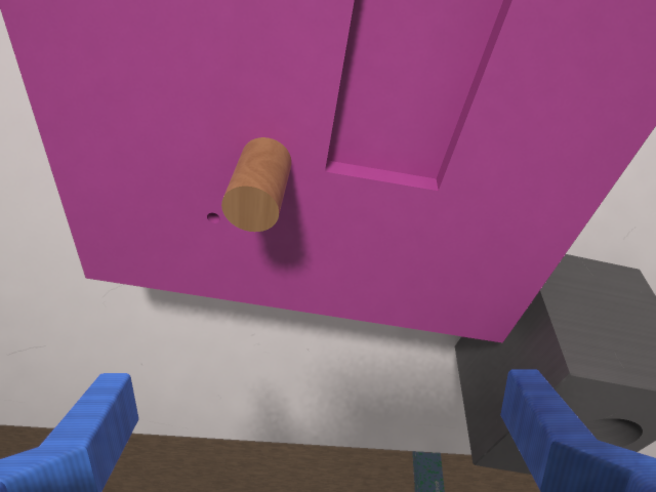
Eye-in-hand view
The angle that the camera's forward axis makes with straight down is 43 degrees.
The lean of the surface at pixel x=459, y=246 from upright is 90 degrees.
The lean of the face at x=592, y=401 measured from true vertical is 90 degrees.
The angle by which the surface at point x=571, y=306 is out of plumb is 0 degrees.
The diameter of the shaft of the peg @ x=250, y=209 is 0.6 inches.
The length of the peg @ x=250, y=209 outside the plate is 0.9 inches.
